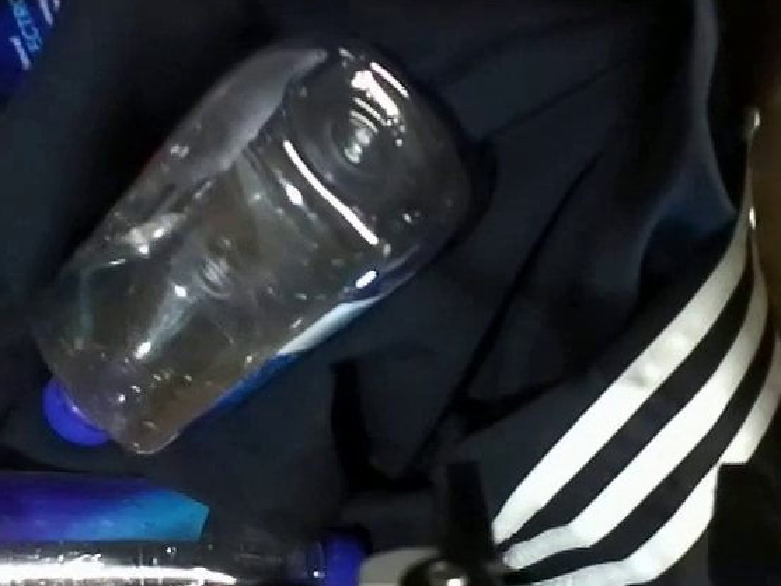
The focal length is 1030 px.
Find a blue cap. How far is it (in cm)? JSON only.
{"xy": [338, 551], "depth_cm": 37.2}
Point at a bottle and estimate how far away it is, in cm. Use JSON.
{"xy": [295, 201], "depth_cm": 26.5}
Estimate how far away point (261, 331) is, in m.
0.29
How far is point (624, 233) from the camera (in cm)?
26.6
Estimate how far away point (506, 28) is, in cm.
25.5
